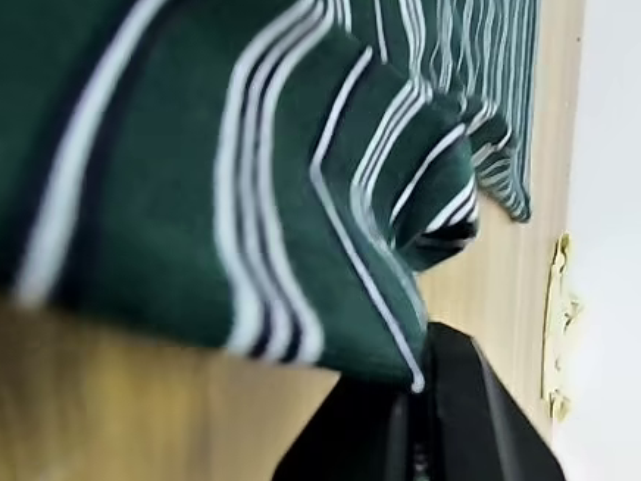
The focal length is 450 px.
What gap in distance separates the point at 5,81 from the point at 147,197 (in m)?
0.02

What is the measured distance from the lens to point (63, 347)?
0.244ft

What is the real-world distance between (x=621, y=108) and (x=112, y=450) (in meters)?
0.69

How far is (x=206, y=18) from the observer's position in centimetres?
8.8

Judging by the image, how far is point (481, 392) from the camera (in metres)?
0.07

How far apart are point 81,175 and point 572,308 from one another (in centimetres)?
65.5

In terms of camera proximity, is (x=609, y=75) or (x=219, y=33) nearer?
(x=219, y=33)

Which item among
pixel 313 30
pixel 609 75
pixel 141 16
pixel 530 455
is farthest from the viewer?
pixel 609 75

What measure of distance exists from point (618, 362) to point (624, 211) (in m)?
0.20

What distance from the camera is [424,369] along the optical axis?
74mm

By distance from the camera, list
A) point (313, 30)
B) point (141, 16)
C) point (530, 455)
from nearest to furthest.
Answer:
1. point (530, 455)
2. point (141, 16)
3. point (313, 30)

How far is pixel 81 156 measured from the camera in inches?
2.87

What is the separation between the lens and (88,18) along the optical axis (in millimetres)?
74

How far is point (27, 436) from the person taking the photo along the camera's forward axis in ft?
0.24

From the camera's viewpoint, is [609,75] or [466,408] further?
[609,75]

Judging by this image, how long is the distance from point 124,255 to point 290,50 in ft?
0.18

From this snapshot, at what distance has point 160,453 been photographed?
0.09 m

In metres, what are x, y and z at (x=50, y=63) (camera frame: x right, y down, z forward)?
(-0.037, -0.024, 0.071)

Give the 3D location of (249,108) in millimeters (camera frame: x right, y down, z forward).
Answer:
(-14, -26, 97)

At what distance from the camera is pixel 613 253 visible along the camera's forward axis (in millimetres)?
567

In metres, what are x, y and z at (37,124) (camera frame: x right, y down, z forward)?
(-0.038, -0.015, 0.069)

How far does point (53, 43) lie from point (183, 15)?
0.02 metres

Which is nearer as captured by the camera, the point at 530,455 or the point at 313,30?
the point at 530,455
